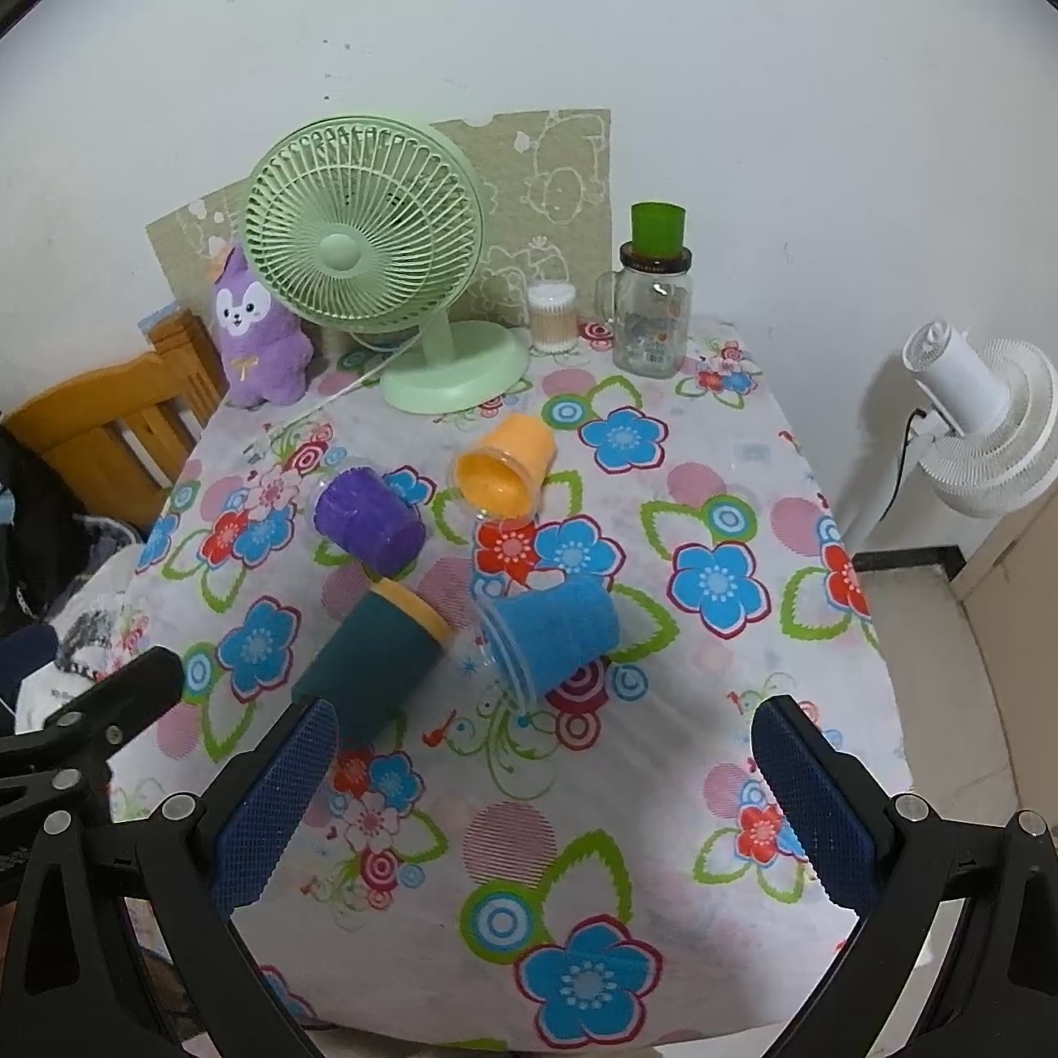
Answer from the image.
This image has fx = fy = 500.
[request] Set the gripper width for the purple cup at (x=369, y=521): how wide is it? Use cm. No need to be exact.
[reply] 6 cm
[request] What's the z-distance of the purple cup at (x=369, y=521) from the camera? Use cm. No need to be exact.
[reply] 36 cm
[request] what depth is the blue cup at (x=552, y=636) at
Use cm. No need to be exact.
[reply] 29 cm
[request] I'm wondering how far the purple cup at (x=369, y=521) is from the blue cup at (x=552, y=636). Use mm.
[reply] 168 mm
